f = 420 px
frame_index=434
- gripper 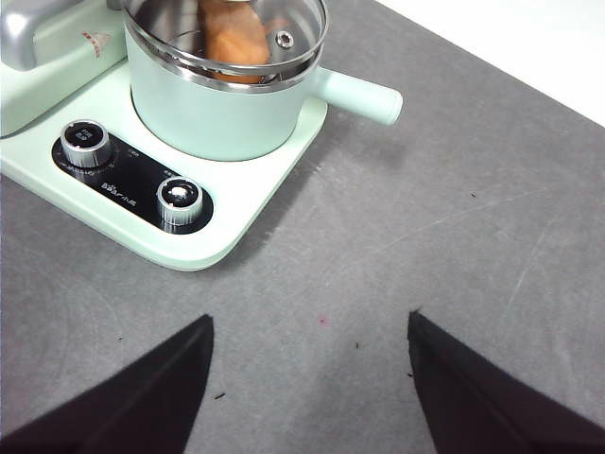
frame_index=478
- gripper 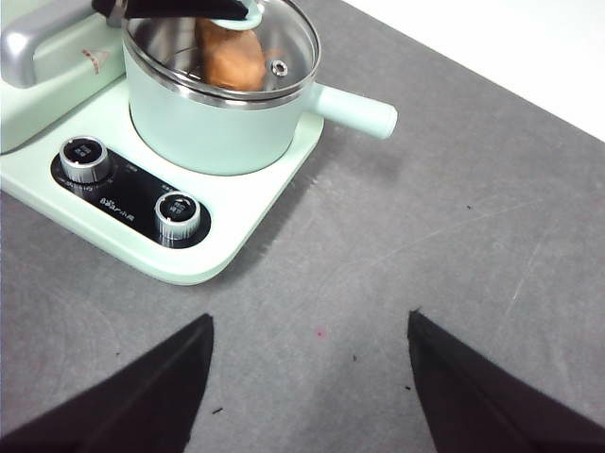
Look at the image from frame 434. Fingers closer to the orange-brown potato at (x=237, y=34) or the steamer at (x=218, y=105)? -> The steamer
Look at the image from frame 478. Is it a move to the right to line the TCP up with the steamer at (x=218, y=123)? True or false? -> False
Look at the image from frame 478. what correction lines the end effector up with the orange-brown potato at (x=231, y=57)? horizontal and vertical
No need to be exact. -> 6 cm left; 7 cm up
